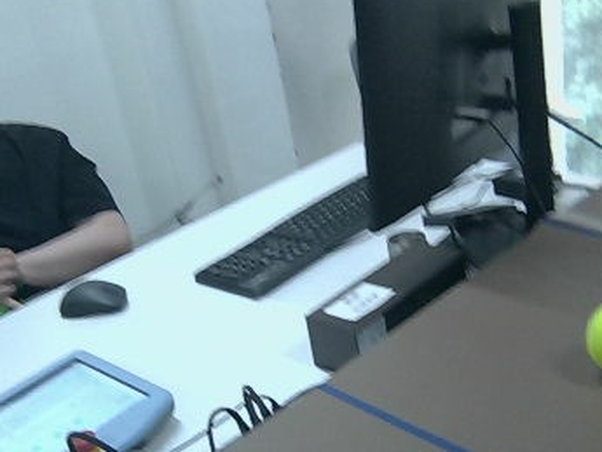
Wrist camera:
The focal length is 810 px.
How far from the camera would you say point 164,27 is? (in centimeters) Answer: 245.6 cm.
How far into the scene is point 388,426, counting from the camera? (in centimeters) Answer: 68.2 cm.
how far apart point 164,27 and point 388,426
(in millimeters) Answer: 1986 mm.
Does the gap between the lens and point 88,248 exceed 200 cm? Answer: No.
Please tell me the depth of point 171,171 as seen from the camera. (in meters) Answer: 2.666 m.
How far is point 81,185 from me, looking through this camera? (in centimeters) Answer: 156.9 cm.
